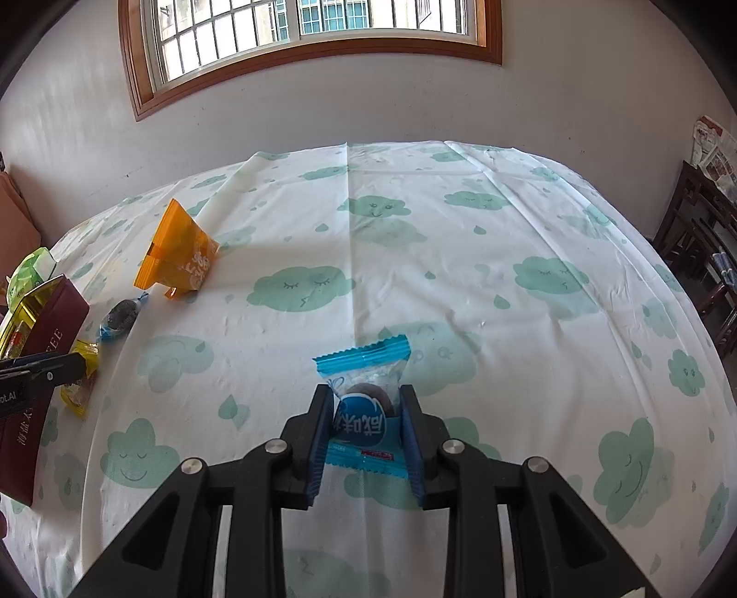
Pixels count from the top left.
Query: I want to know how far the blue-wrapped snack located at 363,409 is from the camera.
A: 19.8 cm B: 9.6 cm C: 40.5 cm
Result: B
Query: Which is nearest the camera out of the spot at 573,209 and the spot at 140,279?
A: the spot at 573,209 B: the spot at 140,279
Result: B
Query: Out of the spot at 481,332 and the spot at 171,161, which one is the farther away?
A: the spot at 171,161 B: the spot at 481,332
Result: A
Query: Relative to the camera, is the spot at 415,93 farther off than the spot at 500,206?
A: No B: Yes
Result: B
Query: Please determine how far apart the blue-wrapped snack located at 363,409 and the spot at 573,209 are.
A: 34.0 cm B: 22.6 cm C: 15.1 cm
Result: A
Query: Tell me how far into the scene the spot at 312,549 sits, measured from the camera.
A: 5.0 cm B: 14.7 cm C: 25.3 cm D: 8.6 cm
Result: D
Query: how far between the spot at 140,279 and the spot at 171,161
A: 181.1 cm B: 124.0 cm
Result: B
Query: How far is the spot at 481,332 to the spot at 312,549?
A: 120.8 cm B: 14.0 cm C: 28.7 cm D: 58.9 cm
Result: B
